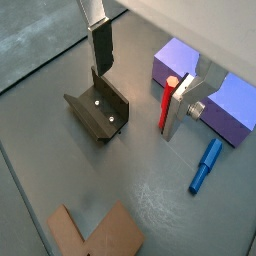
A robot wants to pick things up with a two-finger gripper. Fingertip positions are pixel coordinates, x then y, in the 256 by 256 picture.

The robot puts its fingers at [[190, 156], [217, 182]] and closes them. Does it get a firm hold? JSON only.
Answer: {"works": true}

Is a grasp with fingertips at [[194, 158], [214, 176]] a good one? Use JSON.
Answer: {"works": true}

